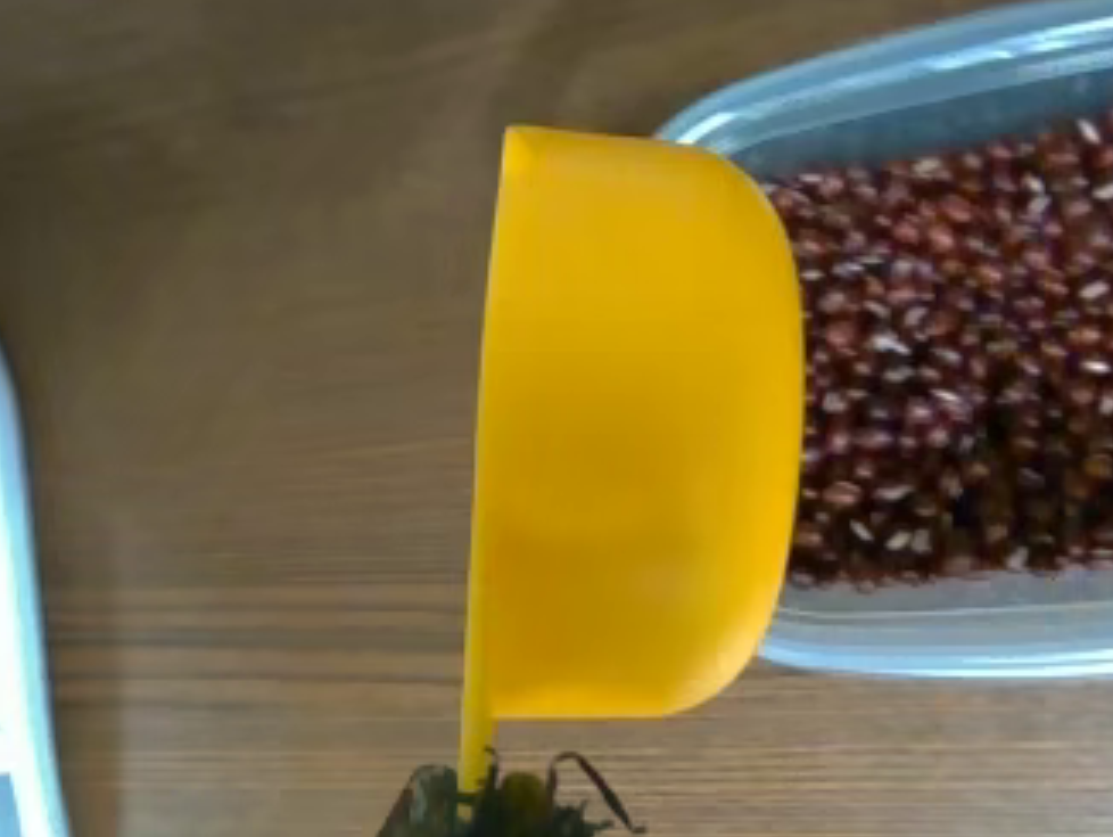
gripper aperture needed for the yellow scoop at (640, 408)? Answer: The real width of the yellow scoop at (640, 408) is roughly 1.1 inches.
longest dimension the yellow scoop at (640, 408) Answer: In the real world, the longest dimension of the yellow scoop at (640, 408) is about 2.2 inches.
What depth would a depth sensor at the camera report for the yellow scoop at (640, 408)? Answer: Relative to the camera, the yellow scoop at (640, 408) sits at a depth of 3.8 inches.
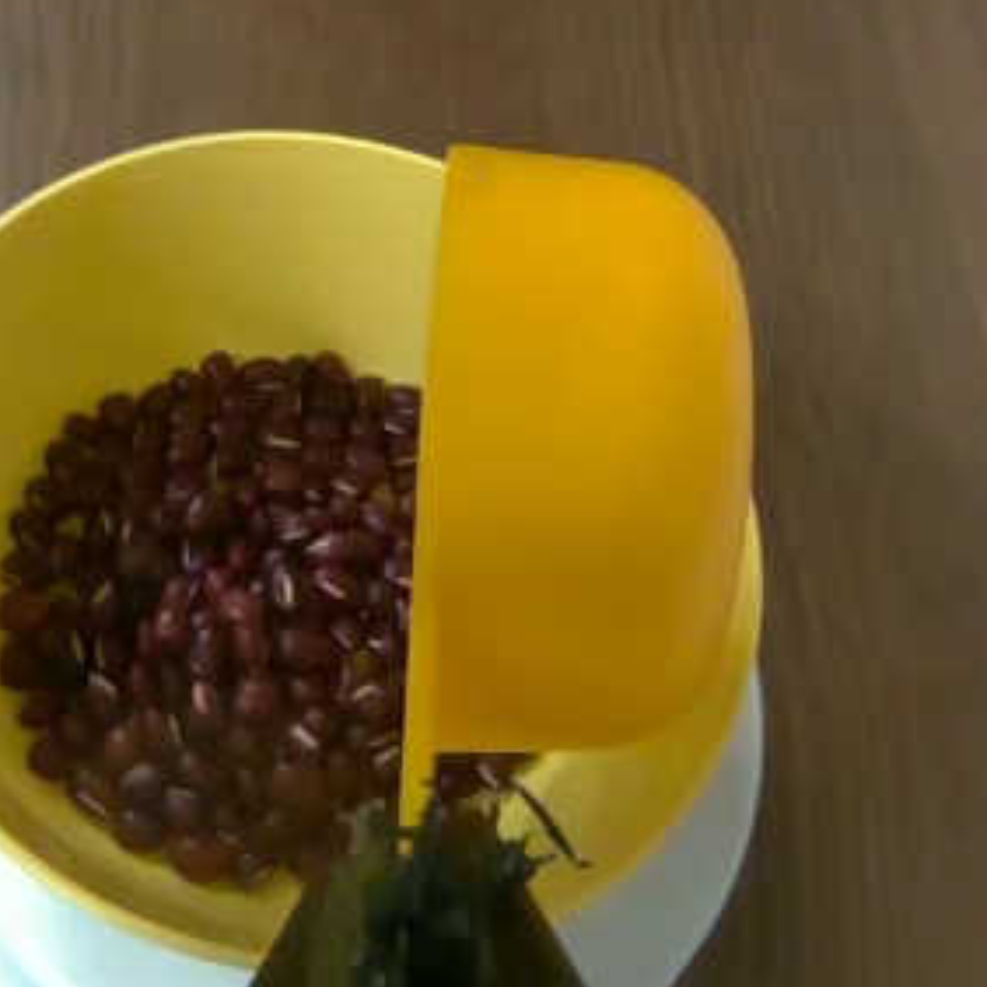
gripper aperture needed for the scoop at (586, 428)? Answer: The real width of the scoop at (586, 428) is roughly 1.1 inches.
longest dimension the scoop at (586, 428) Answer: In the real world, the longest dimension of the scoop at (586, 428) is about 2.2 inches.
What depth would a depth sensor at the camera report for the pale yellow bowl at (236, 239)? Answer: Relative to the camera, the pale yellow bowl at (236, 239) sits at a depth of 7.2 inches.
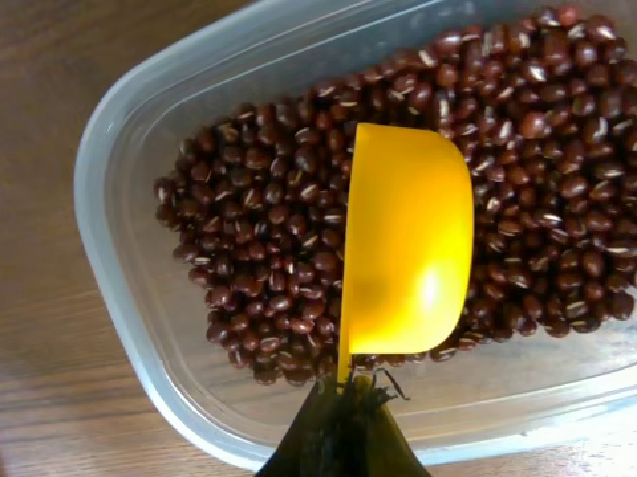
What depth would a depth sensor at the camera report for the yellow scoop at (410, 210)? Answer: Relative to the camera, the yellow scoop at (410, 210) sits at a depth of 3.8 inches.
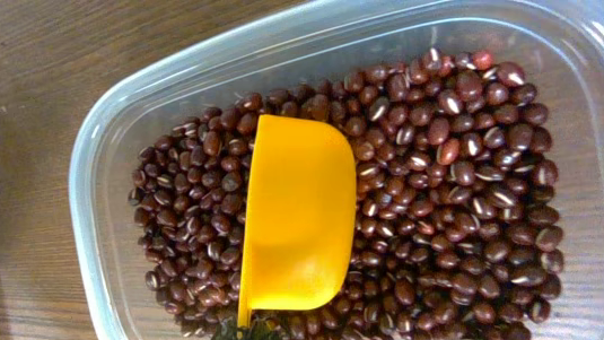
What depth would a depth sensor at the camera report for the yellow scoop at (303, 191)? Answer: Relative to the camera, the yellow scoop at (303, 191) sits at a depth of 3.9 inches.
